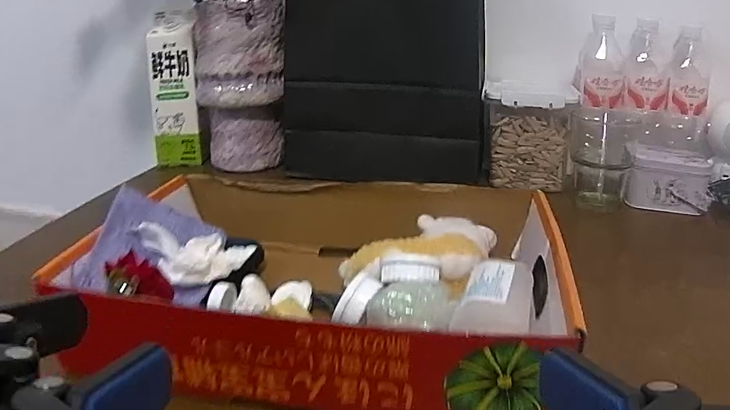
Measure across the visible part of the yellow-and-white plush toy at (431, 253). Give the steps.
True size ≈ 9.0 cm
Opposite edges: (361, 248), (486, 257)
Size in pixels = √((486 − 361)² + (257 − 248)²) = 125 px
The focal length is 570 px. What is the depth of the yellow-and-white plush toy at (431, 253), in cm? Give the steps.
Depth = focal length × true size / size in pixels = 570 × 9.0 / 125 = 41.0 cm
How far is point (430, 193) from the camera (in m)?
0.488
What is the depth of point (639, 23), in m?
0.661
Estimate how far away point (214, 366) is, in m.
0.311
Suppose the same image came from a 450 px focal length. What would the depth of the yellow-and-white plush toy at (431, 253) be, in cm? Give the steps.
Depth = focal length × true size / size in pixels = 450 × 9.0 / 125 = 32.4 cm
